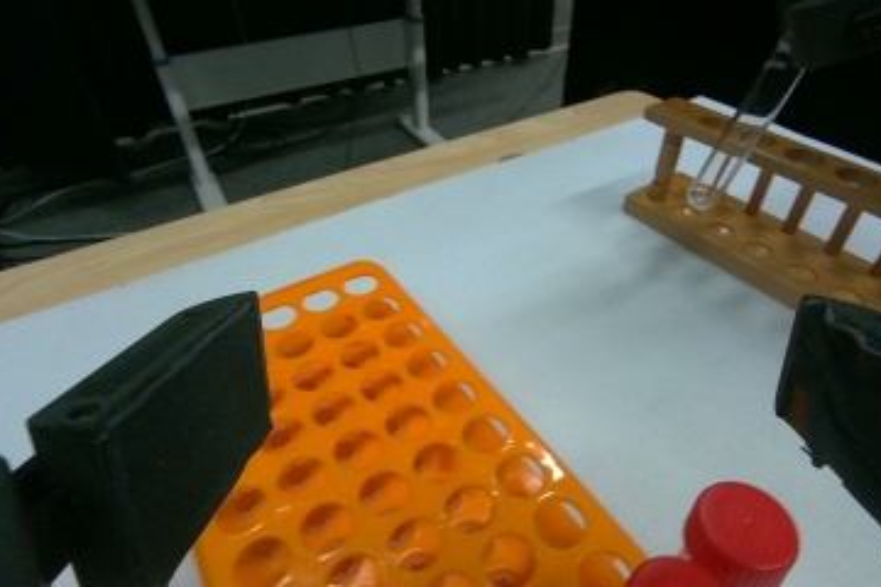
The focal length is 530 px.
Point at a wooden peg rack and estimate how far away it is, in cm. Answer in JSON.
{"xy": [794, 262], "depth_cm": 35.2}
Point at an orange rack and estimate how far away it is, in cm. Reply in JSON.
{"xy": [405, 487], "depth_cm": 19.5}
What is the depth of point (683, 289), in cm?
35.2
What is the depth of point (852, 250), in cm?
38.2
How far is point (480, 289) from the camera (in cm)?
35.1
